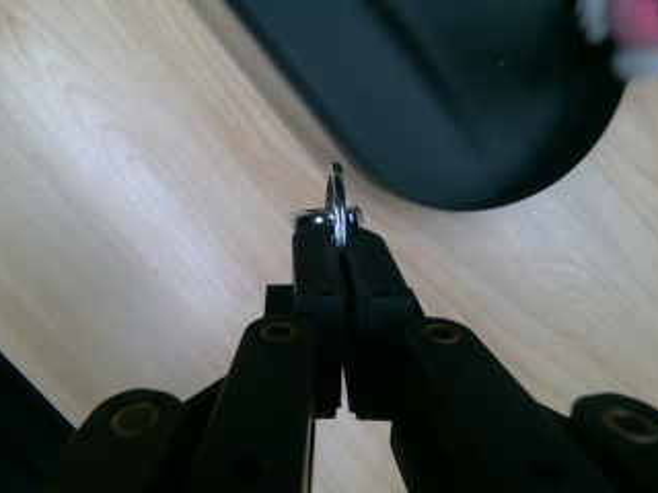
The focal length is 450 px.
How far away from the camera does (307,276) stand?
84 mm

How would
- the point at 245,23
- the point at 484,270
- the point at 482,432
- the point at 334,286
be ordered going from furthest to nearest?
the point at 484,270
the point at 245,23
the point at 334,286
the point at 482,432

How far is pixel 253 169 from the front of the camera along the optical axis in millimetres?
248

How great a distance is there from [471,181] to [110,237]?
20.8 cm

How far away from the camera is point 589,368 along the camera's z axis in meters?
0.28

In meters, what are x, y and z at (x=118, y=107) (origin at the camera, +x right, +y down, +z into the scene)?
(-0.116, -0.077, 0.238)

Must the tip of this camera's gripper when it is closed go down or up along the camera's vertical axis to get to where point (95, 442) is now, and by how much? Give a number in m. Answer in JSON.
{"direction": "down", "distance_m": 0.017}

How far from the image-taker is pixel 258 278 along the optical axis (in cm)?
25.7

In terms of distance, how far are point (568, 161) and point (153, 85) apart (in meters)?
0.23

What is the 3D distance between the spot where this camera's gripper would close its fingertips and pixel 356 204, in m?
0.15

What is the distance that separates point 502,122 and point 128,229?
0.715 feet

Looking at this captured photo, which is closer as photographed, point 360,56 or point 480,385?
point 480,385

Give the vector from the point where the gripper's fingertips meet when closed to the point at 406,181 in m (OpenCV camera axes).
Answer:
(0.042, -0.043, 0.142)

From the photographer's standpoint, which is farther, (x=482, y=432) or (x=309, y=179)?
(x=309, y=179)

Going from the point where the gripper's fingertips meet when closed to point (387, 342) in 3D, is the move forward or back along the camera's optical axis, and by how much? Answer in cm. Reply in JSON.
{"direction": "back", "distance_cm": 3.2}

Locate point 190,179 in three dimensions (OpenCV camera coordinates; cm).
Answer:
(-7.8, -3.8, 24.6)

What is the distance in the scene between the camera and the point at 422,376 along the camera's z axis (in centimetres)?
6.6

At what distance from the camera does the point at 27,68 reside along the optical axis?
0.23 meters

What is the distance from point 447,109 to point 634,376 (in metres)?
0.20

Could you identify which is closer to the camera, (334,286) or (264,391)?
(264,391)

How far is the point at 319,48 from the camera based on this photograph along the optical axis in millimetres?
240

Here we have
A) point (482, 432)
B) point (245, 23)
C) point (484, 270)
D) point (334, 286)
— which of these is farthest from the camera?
point (484, 270)

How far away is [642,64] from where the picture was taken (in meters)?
0.22

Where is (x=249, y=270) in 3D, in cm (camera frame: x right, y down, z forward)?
(-4.6, 1.4, 25.6)

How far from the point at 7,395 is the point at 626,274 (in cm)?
40.1

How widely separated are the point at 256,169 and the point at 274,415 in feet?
0.68

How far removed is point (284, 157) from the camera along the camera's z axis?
248 mm
